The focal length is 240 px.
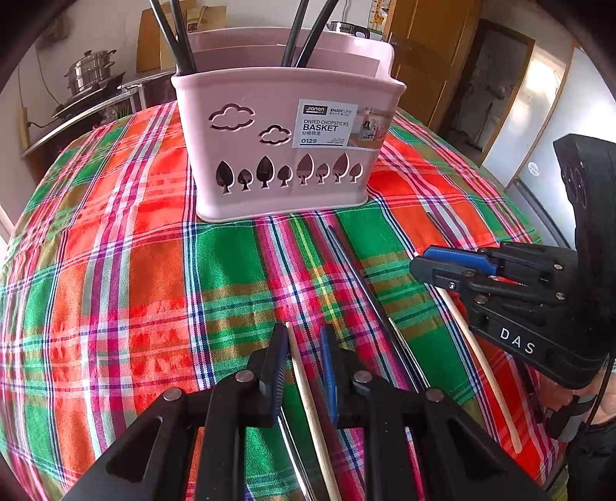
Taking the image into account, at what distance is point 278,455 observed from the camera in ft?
0.297

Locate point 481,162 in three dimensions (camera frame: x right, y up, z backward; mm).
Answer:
(2096, 1275, -2010)

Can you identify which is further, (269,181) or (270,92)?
(269,181)

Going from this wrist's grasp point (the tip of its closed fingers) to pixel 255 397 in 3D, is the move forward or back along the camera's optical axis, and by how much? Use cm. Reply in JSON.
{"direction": "back", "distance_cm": 6.3}

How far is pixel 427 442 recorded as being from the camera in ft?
0.158

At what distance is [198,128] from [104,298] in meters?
0.125

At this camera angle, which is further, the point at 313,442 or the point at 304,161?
the point at 304,161

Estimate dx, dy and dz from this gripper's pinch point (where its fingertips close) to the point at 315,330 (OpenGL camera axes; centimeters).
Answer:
(0.6, 0.1, -0.1)

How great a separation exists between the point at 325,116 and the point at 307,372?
5.84 inches

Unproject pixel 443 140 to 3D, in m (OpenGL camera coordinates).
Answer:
(0.276, 0.258, -0.361)

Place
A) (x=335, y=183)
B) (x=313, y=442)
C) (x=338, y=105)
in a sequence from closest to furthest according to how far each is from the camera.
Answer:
(x=313, y=442), (x=338, y=105), (x=335, y=183)

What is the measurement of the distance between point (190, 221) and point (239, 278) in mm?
64

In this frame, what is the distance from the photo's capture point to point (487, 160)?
1924 mm

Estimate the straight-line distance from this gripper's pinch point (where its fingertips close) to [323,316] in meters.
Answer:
0.014

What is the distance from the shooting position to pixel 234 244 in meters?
0.154

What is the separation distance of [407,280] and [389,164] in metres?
0.159

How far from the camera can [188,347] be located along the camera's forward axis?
0.114 m

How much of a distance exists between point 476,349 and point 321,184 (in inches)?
6.70

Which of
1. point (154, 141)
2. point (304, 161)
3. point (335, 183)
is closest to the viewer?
point (304, 161)

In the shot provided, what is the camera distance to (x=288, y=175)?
15.8 centimetres

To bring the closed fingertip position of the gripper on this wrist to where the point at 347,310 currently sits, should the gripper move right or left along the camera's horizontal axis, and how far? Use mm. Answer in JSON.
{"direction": "right", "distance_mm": 26}

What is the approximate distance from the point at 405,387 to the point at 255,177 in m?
0.164

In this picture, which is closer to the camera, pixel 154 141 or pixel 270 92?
pixel 270 92

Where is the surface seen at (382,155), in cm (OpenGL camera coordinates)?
(9.4, 14.0, -25.5)

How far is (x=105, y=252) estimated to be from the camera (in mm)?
134

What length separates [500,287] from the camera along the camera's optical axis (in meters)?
0.093

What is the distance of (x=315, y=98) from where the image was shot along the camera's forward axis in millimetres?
111
